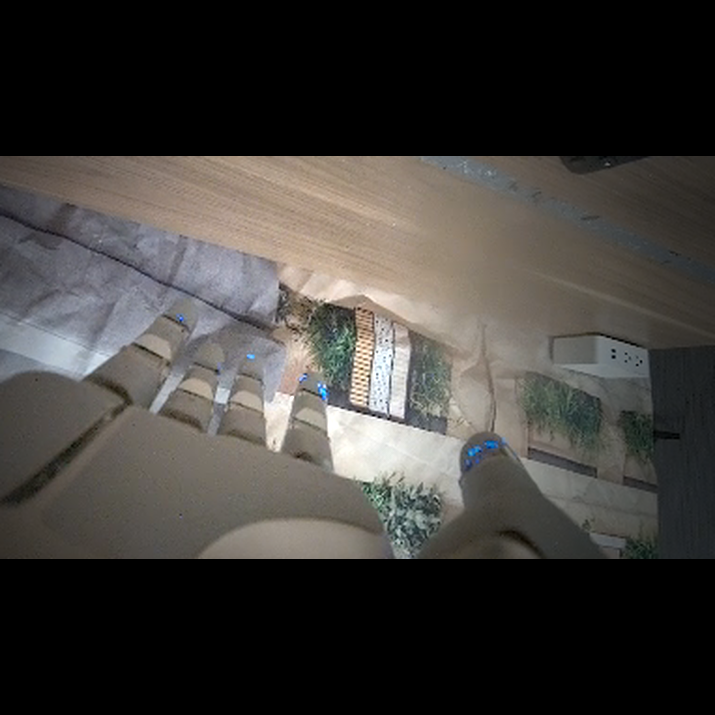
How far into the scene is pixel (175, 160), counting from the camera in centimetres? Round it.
about 30 centimetres
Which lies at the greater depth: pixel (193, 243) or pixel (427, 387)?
pixel (427, 387)
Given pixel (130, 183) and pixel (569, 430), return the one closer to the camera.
pixel (130, 183)
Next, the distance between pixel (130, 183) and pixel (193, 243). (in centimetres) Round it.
about 12 centimetres
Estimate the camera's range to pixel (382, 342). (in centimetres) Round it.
about 56 centimetres
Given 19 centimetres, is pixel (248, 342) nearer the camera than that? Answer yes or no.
no
